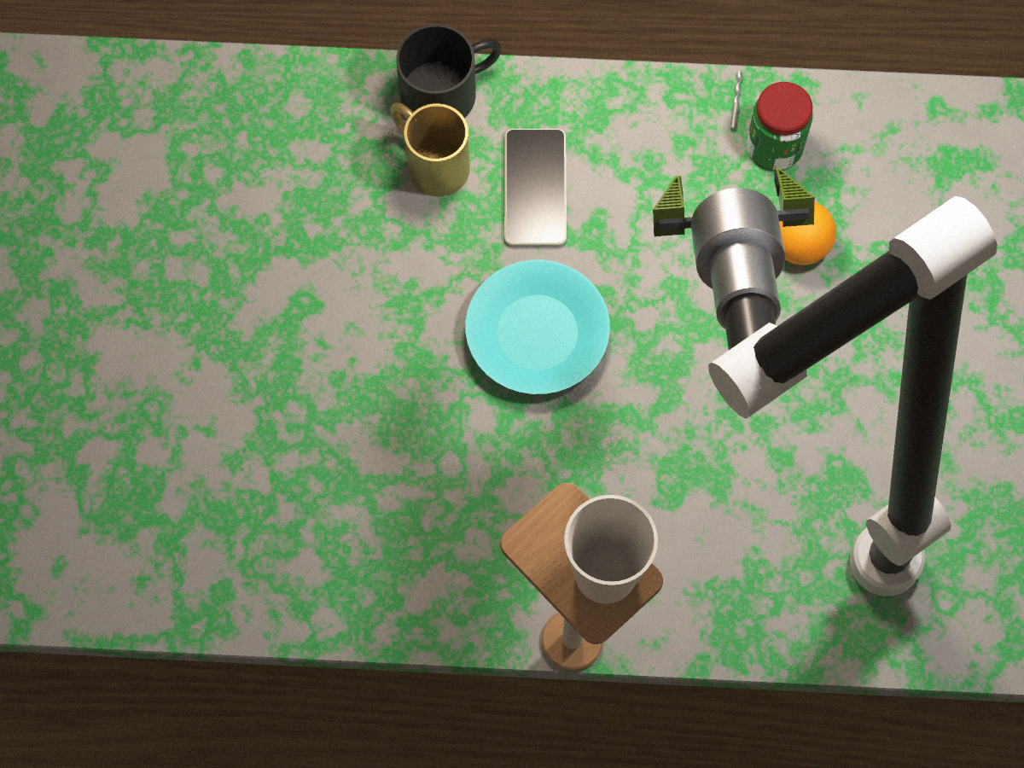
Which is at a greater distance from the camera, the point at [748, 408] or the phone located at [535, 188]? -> The phone located at [535, 188]
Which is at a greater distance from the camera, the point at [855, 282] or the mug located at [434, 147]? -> The mug located at [434, 147]
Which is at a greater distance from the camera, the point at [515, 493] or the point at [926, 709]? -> The point at [926, 709]
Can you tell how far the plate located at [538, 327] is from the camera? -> 2.27m
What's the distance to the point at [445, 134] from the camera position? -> 2.33m
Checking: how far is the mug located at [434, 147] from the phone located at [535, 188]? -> 0.12m
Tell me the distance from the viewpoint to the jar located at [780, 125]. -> 2.25m
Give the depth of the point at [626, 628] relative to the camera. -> 2.16m
